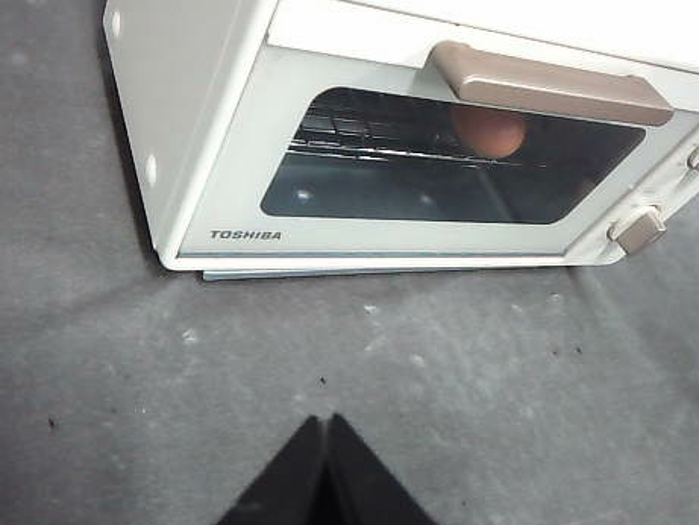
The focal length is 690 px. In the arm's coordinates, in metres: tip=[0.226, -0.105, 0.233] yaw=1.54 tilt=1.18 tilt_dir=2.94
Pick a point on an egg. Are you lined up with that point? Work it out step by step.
Egg: pixel (488, 131)
Spot straight below the gripper: below the picture
Error right in the picture ≈ 0.128 m
Error up in the picture ≈ 0.266 m
Picture right, in the arm's axes = (cos(yaw), sin(yaw)) = (cos(1.54), sin(1.54)) = (0.031, 1.000)
Picture up, in the arm's axes = (-sin(yaw), cos(yaw)) = (-1.000, 0.031)
Move = error right · picture right + error up · picture up = 0.128 · (0.031, 1.000) + 0.266 · (-1.000, 0.031) = (-0.262, 0.136) m
Goal = tip + move = (0.226, -0.105) + (-0.262, 0.136) = (-0.036, 0.031) m
Distance to move = √((-0.262)² + 0.136²) = 0.295 m
Lined up (within 0.02 m)? 0.295 ≥ 0.02, so no
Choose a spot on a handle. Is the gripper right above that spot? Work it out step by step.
Handle: pixel (485, 78)
Spot straight below the gripper: below the picture
Error right in the picture ≈ 0.072 m
Error up in the picture ≈ 0.182 m
Picture right, in the arm's axes = (cos(yaw), sin(yaw)) = (cos(1.54), sin(1.54)) = (0.031, 1.000)
Picture up, in the arm's axes = (-sin(yaw), cos(yaw)) = (-1.000, 0.031)
Move = error right · picture right + error up · picture up = 0.072 · (0.031, 1.000) + 0.182 · (-1.000, 0.031) = (-0.180, 0.078) m
Goal = tip + move = (0.226, -0.105) + (-0.180, 0.078) = (0.046, -0.027) m
Distance to move = √((-0.180)² + 0.078²) = 0.196 m
Lined up (within 0.02 m)? 0.196 ≥ 0.02, so no
